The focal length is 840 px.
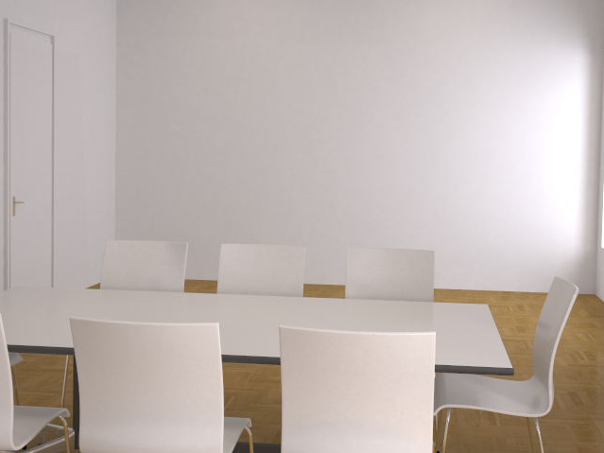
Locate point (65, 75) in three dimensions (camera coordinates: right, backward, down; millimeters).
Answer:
(-2224, -7947, -1428)

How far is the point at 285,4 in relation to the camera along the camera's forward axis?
8.85 m

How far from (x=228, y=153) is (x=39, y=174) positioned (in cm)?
225

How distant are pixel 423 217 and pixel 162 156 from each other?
9.57 ft

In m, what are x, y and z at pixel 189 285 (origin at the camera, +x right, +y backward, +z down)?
(-1.18, -8.91, 0.61)

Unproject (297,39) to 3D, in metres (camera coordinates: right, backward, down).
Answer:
(-0.05, -8.87, -2.00)

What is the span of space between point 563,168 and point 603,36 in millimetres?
1413

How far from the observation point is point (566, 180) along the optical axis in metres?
8.59

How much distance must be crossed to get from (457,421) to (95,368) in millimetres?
2468

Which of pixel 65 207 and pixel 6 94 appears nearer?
pixel 6 94

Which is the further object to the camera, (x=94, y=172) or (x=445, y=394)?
(x=94, y=172)

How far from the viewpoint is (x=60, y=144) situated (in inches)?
311

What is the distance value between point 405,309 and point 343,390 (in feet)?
4.52

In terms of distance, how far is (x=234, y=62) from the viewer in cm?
900

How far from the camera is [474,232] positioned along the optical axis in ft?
28.8

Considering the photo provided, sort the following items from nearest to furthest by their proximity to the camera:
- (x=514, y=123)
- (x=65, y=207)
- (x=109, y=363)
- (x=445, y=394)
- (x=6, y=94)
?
(x=109, y=363)
(x=445, y=394)
(x=6, y=94)
(x=65, y=207)
(x=514, y=123)

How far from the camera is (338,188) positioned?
29.4 feet

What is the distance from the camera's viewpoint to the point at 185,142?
9.15 metres

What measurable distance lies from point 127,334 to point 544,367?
1.81m

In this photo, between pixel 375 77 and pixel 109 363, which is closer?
pixel 109 363

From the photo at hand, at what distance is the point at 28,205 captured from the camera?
7285 millimetres

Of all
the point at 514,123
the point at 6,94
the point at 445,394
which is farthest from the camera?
the point at 514,123

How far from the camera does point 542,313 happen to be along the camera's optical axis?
11.9ft
